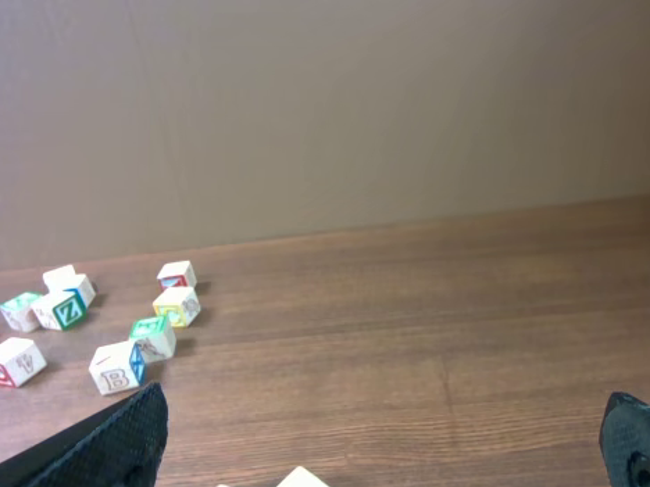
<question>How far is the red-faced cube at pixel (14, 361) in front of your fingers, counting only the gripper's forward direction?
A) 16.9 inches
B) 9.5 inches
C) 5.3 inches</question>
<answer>B) 9.5 inches</answer>
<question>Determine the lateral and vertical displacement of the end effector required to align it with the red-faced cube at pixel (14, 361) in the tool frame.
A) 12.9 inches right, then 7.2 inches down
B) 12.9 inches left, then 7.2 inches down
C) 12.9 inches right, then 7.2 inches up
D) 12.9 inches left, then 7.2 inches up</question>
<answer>B) 12.9 inches left, then 7.2 inches down</answer>
